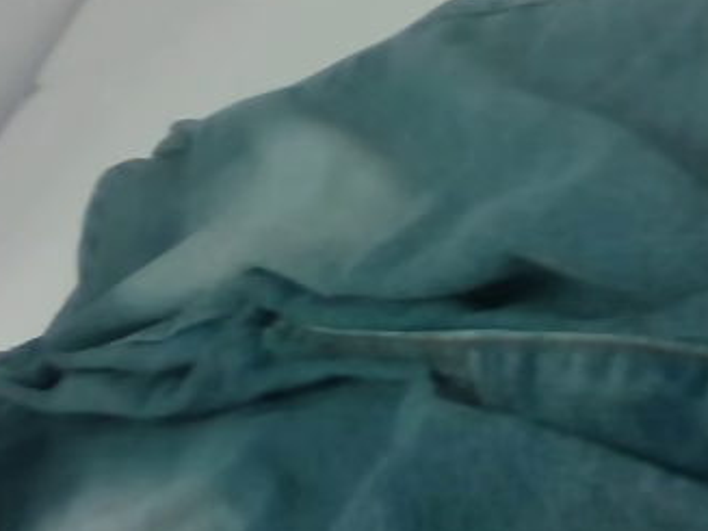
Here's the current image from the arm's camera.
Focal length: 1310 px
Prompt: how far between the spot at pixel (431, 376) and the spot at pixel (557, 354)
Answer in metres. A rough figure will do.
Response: 0.06

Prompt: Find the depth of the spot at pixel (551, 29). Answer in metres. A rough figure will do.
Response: 0.44

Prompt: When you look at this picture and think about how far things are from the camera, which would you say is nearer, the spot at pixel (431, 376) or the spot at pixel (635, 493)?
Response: spot at pixel (635, 493)

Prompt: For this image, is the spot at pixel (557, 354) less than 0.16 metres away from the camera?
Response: nope

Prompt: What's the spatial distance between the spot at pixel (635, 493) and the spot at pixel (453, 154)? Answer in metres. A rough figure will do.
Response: 0.17

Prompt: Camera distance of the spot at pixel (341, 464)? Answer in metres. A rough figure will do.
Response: 0.37

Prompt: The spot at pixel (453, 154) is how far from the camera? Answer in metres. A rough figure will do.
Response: 0.42

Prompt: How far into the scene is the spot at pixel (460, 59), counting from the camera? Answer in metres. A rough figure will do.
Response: 0.46

